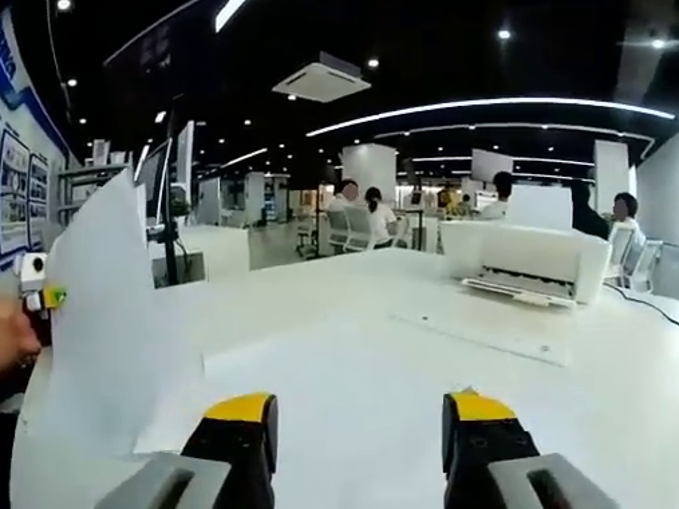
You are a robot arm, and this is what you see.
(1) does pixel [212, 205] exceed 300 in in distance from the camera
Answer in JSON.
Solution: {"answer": false}
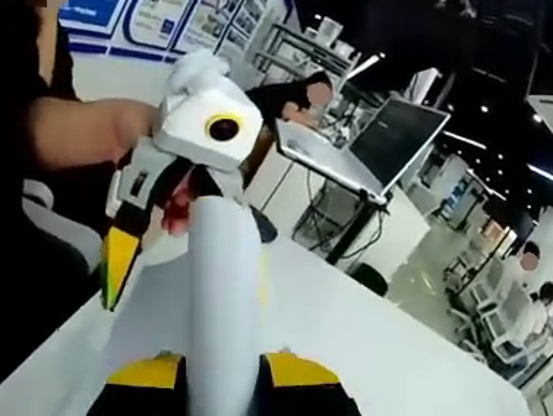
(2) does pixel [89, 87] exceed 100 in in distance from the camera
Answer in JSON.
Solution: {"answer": false}
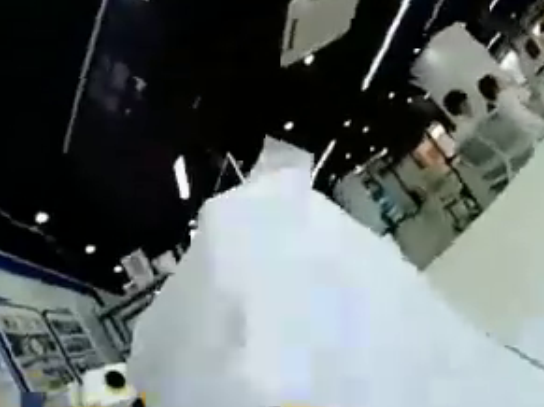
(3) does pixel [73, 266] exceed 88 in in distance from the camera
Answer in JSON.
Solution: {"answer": true}
